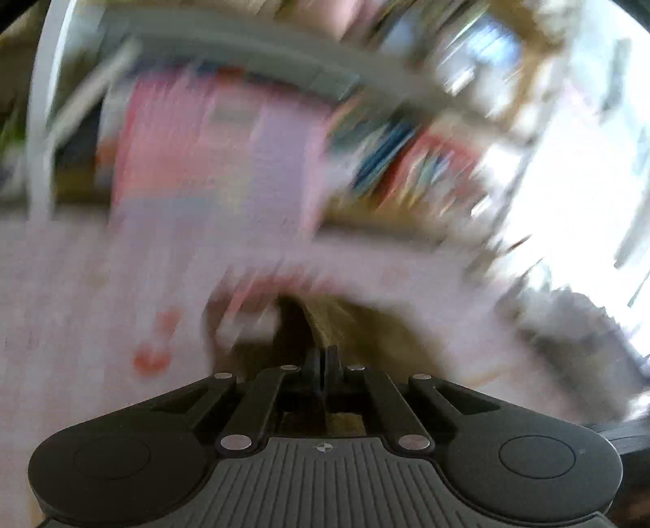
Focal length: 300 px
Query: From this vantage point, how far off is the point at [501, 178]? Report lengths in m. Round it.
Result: 0.64
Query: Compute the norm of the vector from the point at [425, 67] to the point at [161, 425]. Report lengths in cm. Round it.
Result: 54
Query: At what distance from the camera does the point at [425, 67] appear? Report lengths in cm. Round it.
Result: 39
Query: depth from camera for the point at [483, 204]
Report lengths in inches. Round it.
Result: 26
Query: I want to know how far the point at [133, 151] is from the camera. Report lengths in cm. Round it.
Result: 32
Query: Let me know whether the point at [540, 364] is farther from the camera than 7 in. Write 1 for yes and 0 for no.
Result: 1
